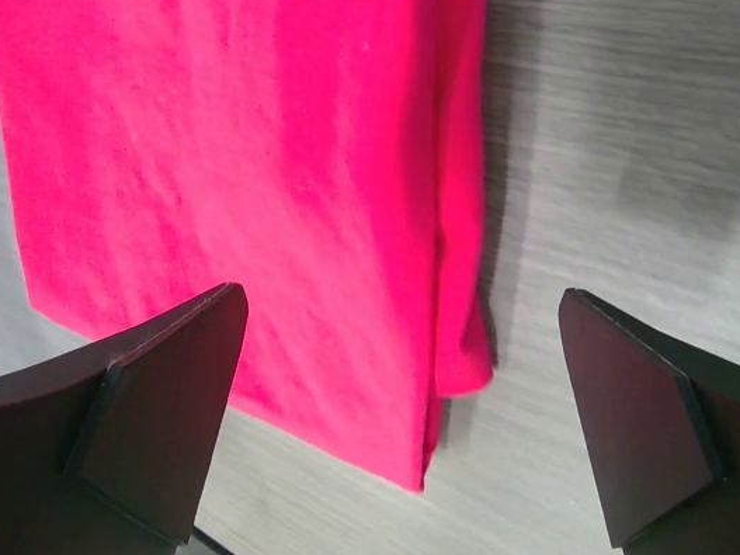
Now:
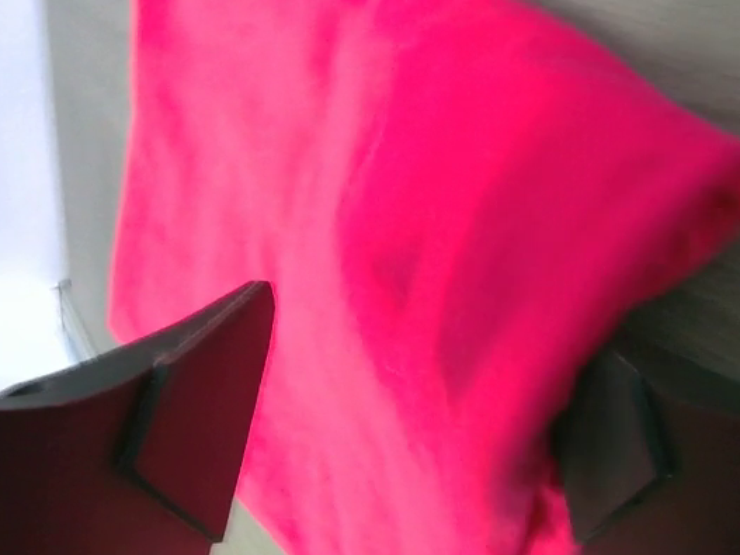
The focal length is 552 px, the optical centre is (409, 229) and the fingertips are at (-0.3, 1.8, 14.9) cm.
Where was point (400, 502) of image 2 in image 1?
[341, 314]
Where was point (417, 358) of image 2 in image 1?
[321, 165]
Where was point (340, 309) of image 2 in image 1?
[247, 169]
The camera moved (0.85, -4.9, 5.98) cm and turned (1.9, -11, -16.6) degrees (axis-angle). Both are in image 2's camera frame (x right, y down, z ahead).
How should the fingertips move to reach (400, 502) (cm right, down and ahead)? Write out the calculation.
Match in image 1: (341, 314)
Lens distortion: small
With the camera's turn undone = (341, 314) rotated by (-1.9, 11, 16.6) degrees = (422, 324)
Shift in y = 324 − 502 = -178 px
Pixels from centre = 324 − 229 = 95 px
Depth = (focal length × move down − pixels from centre × move ahead) / shift = (552 × (-4.9) − 95 × 5.98) / (-178) = (-2704.8 − 568.1) / (-178) = -3272.9 / (-178) = 18.4 cm
Right of the camera = (x − centre x) × depth / focal length = (400 − 409) × 18.4 / 552 = -0.3 cm
Down from the camera = (y − centre y) × depth / focal length = (502 − 229) × 18.4 / 552 = 9.1 cm
From the fingertips = (right, down, depth) − fingertips = (-0.3, 9.1, 18.4) − (-0.3, 1.8, 14.9) = (0.0, 7.3, 3.5) cm
If I closed now, would that point be between the fingertips? no
